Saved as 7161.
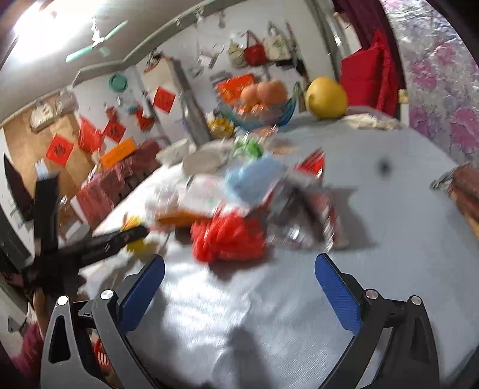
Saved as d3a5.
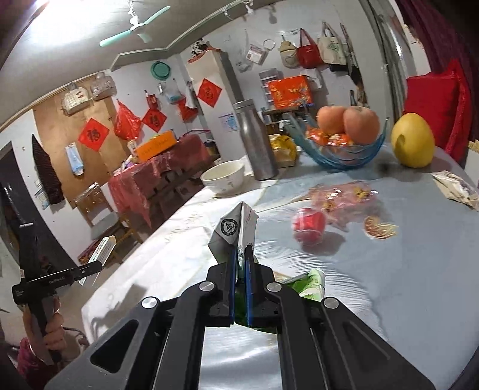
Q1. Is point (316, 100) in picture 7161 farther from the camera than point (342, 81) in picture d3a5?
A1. nope

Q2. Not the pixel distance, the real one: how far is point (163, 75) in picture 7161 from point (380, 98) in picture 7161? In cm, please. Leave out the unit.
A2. 251.6

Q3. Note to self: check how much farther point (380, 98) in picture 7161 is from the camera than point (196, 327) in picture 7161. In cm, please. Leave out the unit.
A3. 40.2

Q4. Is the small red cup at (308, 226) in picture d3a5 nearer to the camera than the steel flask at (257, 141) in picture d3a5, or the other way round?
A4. small red cup

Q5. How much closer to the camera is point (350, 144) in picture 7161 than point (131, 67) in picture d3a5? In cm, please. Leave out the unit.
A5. 148.0

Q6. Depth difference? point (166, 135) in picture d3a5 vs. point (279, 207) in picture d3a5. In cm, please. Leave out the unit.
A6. 117.2

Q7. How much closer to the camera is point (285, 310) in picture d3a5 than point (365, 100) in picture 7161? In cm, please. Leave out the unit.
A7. 52.8

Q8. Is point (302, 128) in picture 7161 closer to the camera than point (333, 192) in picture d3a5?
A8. nope

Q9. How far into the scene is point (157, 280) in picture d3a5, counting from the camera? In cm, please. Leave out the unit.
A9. 27.0

